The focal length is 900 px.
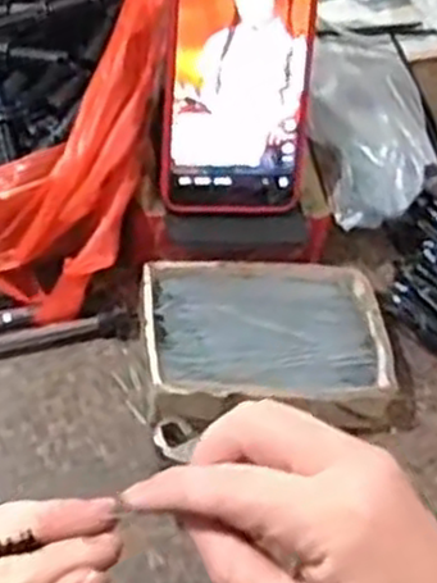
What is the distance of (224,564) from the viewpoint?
0.970 feet

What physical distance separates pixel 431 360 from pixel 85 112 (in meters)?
0.245

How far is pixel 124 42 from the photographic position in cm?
47.4

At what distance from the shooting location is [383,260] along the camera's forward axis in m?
0.589

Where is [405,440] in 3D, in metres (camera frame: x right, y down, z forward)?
(0.101, 0.080, 0.514)

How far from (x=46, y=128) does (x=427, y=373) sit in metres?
0.257

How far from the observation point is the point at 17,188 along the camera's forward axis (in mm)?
464

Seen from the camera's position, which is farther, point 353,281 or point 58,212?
point 353,281

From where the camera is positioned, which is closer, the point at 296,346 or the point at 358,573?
the point at 358,573

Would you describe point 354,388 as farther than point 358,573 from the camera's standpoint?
Yes

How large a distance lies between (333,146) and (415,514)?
305 mm

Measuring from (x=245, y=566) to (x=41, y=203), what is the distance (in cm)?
24.2

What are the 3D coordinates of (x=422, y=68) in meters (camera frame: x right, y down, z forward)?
(0.164, -0.181, 0.740)

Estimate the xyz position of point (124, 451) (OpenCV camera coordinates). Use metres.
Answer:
(-0.049, 0.083, 0.474)

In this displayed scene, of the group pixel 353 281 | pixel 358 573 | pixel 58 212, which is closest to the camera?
pixel 358 573

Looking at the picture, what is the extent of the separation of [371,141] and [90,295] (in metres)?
0.191

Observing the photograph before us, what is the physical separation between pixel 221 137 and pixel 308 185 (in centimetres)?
7.7

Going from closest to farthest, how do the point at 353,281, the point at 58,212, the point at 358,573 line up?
1. the point at 358,573
2. the point at 58,212
3. the point at 353,281

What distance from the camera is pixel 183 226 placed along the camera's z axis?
1.708ft

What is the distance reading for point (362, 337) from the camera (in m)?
0.520

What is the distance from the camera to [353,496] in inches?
10.96

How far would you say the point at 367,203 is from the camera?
21.59 inches

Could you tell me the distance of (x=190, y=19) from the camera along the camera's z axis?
0.463 m
